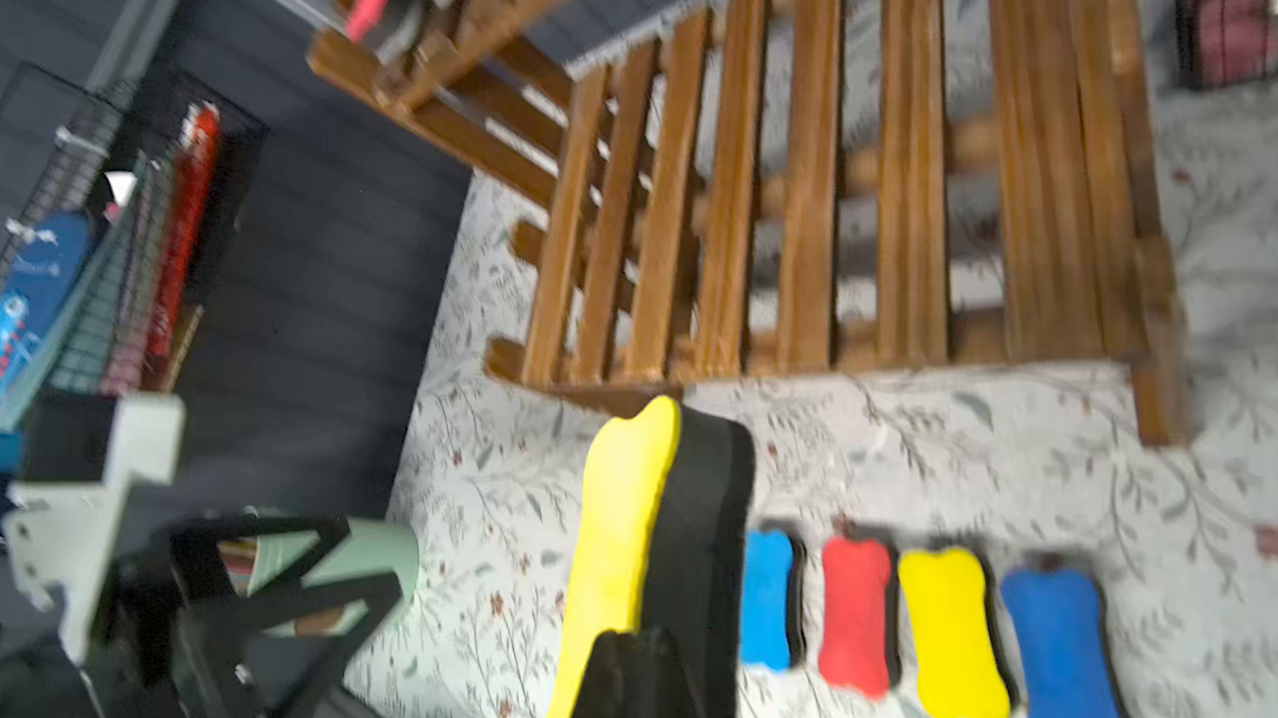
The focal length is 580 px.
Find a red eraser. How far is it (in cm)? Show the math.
Pixel: (854, 666)
Endpoints: (823, 617), (886, 618)
Apparent size = sqrt((886 - 823)^2 + (618 - 617)^2) = 63 px
Physical size ≈ 3.2 cm
Depth = focal length * physical size / apparent size = 580 * 3.2 / 63 = 29.5 cm
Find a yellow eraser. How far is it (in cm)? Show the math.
Pixel: (958, 680)
Endpoints: (917, 645), (989, 633)
Apparent size = sqrt((989 - 917)^2 + (645 - 633)^2) = 73 px
Physical size ≈ 3.3 cm
Depth = focal length * physical size / apparent size = 580 * 3.3 / 73 = 26.2 cm
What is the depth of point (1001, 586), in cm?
27.2
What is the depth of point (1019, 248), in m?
0.189
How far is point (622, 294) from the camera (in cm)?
32.1
